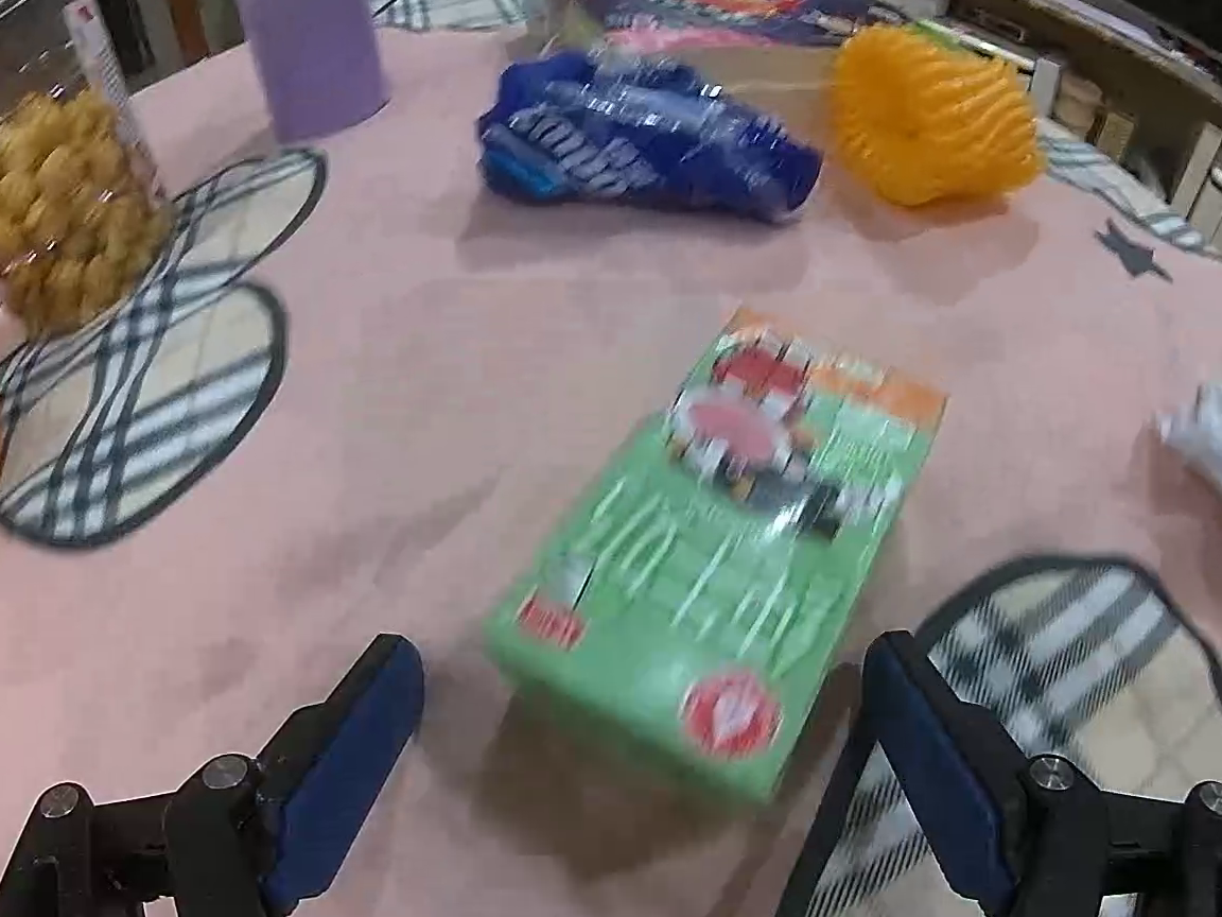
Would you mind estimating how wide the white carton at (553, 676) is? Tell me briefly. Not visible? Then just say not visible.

not visible

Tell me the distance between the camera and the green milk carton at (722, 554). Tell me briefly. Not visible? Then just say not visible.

101 mm.

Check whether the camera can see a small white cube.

no

